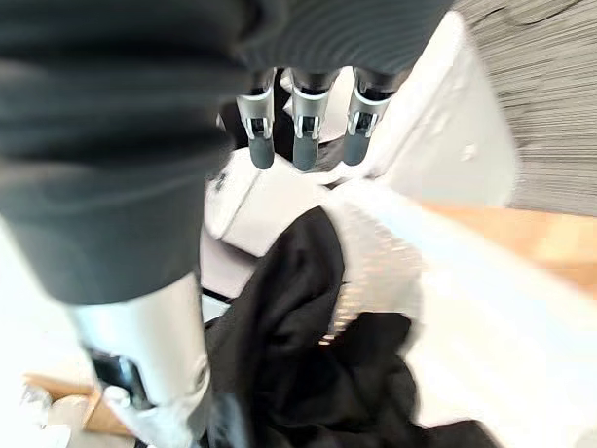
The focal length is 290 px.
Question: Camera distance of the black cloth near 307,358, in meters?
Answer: The black cloth near 307,358 sits about 0.136 m away.

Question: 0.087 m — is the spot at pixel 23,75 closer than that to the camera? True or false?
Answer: True.

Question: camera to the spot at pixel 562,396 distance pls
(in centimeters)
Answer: About 12.3 cm.

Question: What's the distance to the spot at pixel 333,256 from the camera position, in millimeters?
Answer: Roughly 173 mm.

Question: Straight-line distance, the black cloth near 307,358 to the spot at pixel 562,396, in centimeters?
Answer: Estimated: 10.9 cm.

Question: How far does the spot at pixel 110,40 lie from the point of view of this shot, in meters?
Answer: Somewhere near 0.039 m.

